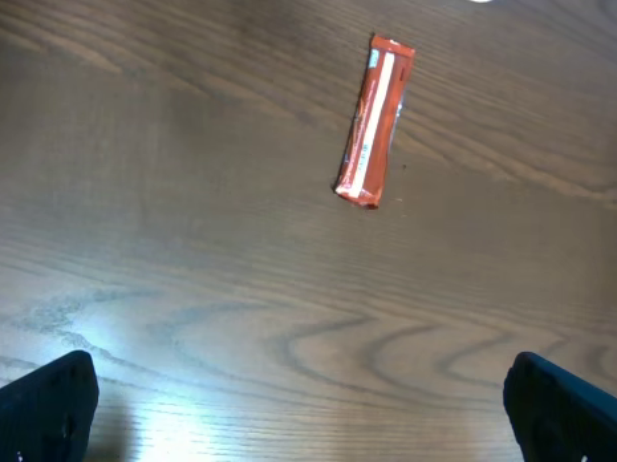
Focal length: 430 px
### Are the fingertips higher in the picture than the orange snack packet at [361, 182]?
no

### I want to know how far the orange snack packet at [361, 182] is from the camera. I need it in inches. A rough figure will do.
17

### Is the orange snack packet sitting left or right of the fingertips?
right

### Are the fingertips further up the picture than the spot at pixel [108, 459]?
yes

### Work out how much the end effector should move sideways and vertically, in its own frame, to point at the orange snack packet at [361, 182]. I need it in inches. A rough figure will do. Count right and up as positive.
3, -3

